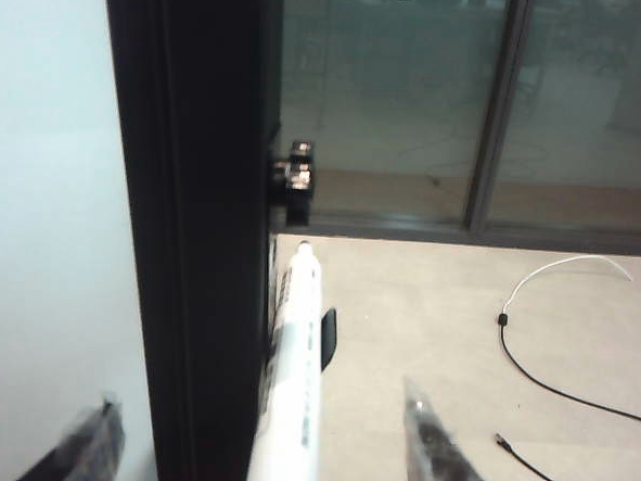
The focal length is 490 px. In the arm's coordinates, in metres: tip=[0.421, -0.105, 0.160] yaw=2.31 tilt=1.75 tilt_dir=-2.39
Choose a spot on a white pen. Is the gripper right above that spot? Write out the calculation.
White pen: pixel (297, 384)
Where the gripper would land: (260, 466)
Error right in the image ≈ 0.006 m
Error up in the image ≈ 0.024 m
Image right, in the arm's axes = (cos(yaw), sin(yaw)) = (cos(2.31), sin(2.31)) = (-0.674, 0.739)
Image up, in the arm's axes = (-sin(yaw), cos(yaw)) = (-0.739, -0.674)
Move = error right * image right + error up * image up = 0.006 * (-0.674, 0.739) + 0.024 * (-0.739, -0.674) = (-0.022, -0.012) m
Target = tip + move = (0.421, -0.105) + (-0.022, -0.012) = (0.399, -0.117) m
Distance to move = sqrt((-0.022)^2 + (-0.012)^2) = 0.025 m
Lined up (within 0.02 m)? 0.025 >= 0.02, so no
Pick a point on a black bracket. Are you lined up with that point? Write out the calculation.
Black bracket: pixel (297, 182)
Where the gripper would land: (260, 466)
Error right in the image ≈ 0.002 m
Error up in the image ≈ 0.040 m
Image right, in the arm's axes = (cos(yaw), sin(yaw)) = (cos(2.31), sin(2.31)) = (-0.674, 0.739)
Image up, in the arm's axes = (-sin(yaw), cos(yaw)) = (-0.739, -0.674)
Move = error right * image right + error up * image up = 0.002 * (-0.674, 0.739) + 0.040 * (-0.739, -0.674) = (-0.031, -0.025) m
Target = tip + move = (0.421, -0.105) + (-0.031, -0.025) = (0.390, -0.130) m
Distance to move = sqrt((-0.031)^2 + (-0.025)^2) = 0.040 m
Lined up (within 0.02 m)? 0.040 >= 0.02, so no
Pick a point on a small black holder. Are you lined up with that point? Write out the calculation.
Small black holder: pixel (327, 338)
Where the gripper would land: (260, 466)
Error right in the image ≈ 0.014 m
Error up in the image ≈ 0.051 m
Image right, in the arm's axes = (cos(yaw), sin(yaw)) = (cos(2.31), sin(2.31)) = (-0.674, 0.739)
Image up, in the arm's axes = (-sin(yaw), cos(yaw)) = (-0.739, -0.674)
Move = error right * image right + error up * image up = 0.014 * (-0.674, 0.739) + 0.051 * (-0.739, -0.674) = (-0.047, -0.024) m
Target = tip + move = (0.421, -0.105) + (-0.047, -0.024) = (0.374, -0.129) m
Distance to move = sqrt((-0.047)^2 + (-0.024)^2) = 0.053 m
Lined up (within 0.02 m)? 0.053 >= 0.02, so no
